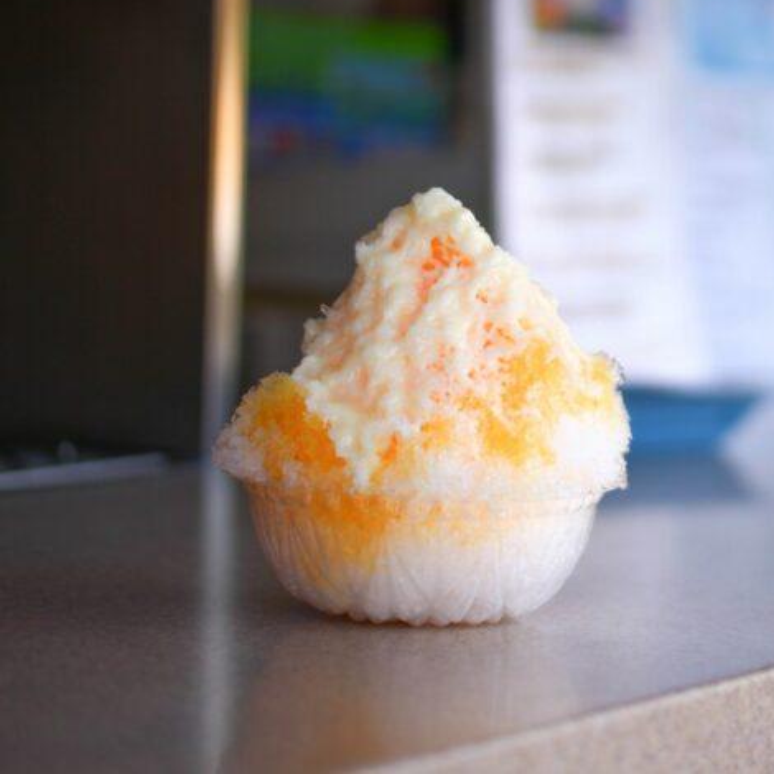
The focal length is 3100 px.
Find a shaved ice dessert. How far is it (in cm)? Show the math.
Location: (432, 435)
Edges: (373, 620), (488, 237)
Span in pixels = sqrt((488 - 373)^2 + (620 - 237)^2) = 400 px
Actual span ≈ 14.0 cm
Depth = focal length * actual span / span in pixels = 3100 * 14.0 / 400 = 108.5 cm
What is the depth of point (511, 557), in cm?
109.5
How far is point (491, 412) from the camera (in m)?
1.080
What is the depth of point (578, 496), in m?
1.097
